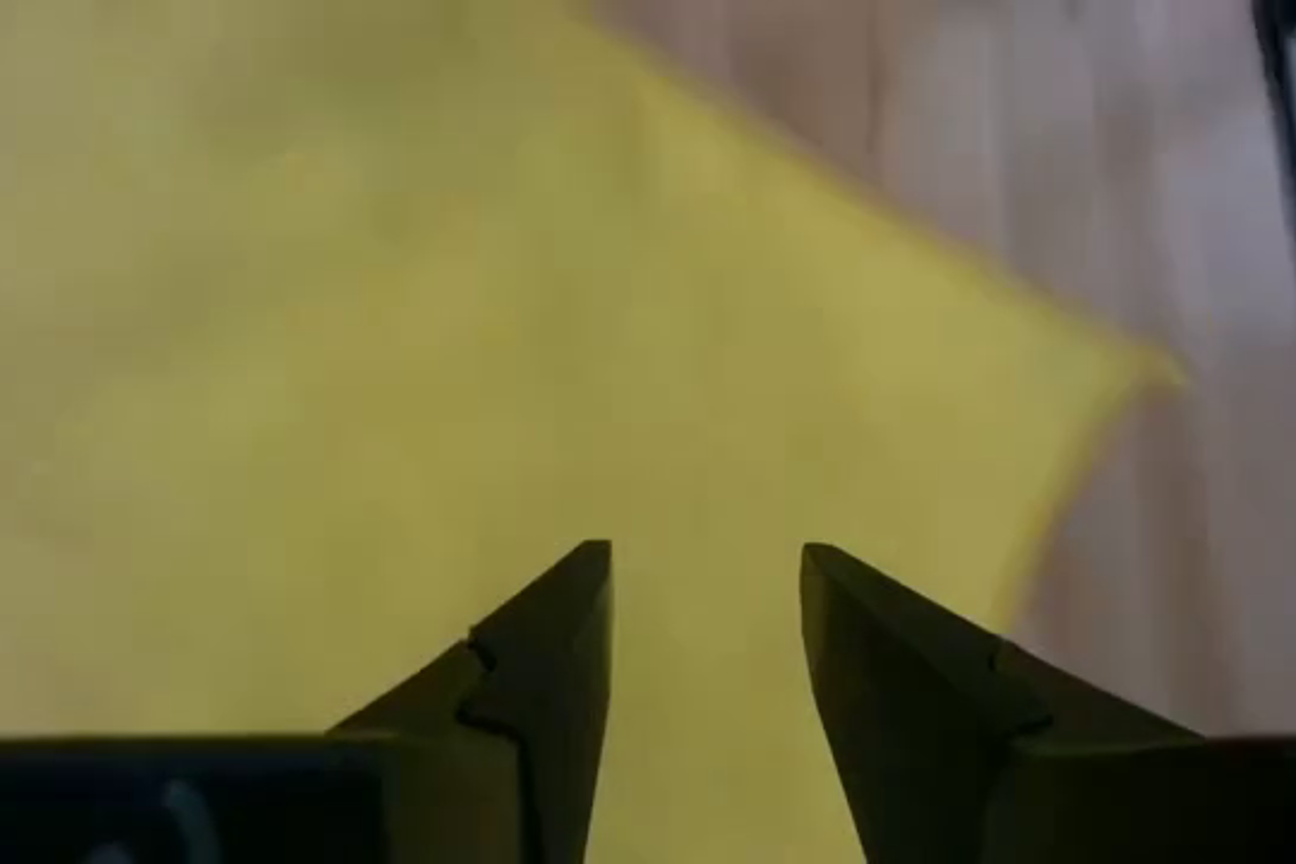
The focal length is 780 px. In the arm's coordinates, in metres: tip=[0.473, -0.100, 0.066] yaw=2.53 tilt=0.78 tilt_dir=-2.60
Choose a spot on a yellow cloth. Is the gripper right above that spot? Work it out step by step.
Yellow cloth: pixel (368, 308)
Spot straight below the gripper: (601, 614)
Offset right in the picture ≈ -0.050 m
Offset up in the picture ≈ 0.053 m
Picture right, in the arm's axes = (cos(yaw), sin(yaw)) = (cos(2.53), sin(2.53)) = (-0.819, 0.574)
Picture up, in the arm's axes = (-sin(yaw), cos(yaw)) = (-0.574, -0.819)
Move = offset right × picture right + offset up × picture up = -0.050 × (-0.819, 0.574) + 0.053 × (-0.574, -0.819) = (0.011, -0.072) m
Target = tip + move = (0.473, -0.100) + (0.011, -0.072) = (0.484, -0.172) m
Distance to move = √(0.011² + (-0.072)²) = 0.073 m
Lined up (within 0.02 m)? 0.073 ≥ 0.02, so no
